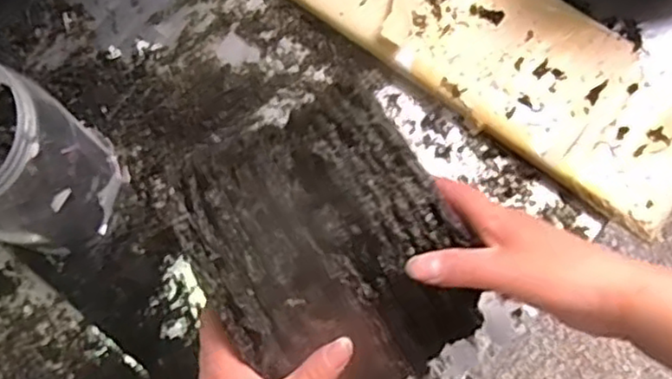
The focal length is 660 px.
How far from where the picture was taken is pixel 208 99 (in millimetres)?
640

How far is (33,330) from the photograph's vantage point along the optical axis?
1.893 ft

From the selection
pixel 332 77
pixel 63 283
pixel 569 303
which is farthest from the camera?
pixel 332 77

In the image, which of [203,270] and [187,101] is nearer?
[203,270]

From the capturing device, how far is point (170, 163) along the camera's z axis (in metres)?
0.630

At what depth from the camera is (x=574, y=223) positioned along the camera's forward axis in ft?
2.092

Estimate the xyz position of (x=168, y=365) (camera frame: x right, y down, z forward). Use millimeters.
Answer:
(-149, 154, 589)

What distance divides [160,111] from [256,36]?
123 millimetres

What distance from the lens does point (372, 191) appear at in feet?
1.294

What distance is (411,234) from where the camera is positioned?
1.311ft

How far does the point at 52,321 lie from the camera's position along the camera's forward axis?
58.1cm

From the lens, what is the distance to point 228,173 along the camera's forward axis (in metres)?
0.418

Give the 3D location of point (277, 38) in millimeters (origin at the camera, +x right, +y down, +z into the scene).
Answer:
(-60, -153, 659)

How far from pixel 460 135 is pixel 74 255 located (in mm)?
381

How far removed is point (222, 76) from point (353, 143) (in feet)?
0.913

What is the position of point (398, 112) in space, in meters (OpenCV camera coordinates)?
(0.060, -0.076, 0.649)

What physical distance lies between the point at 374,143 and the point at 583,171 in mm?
294

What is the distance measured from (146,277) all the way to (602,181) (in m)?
0.425

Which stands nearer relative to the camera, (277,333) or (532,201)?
(277,333)

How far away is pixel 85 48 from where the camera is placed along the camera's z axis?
0.650m

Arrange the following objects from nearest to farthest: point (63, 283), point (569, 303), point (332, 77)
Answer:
point (569, 303) < point (63, 283) < point (332, 77)

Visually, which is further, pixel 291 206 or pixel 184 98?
pixel 184 98

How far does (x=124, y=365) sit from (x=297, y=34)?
0.353m
